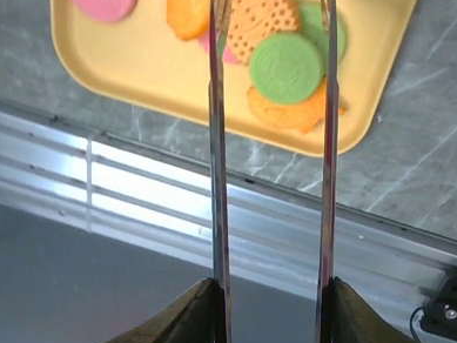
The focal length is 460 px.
Prompt: If you swept your gaze across the photo from one side edge to the other, which edge, left or right, should you start from to reach the yellow tray at [132, 60] as early as possible?
Response: left

Prompt: Suppose I mirror this picture across its horizontal axis. Would the yellow tray at [132, 60] then appear on the left or right?
Response: left

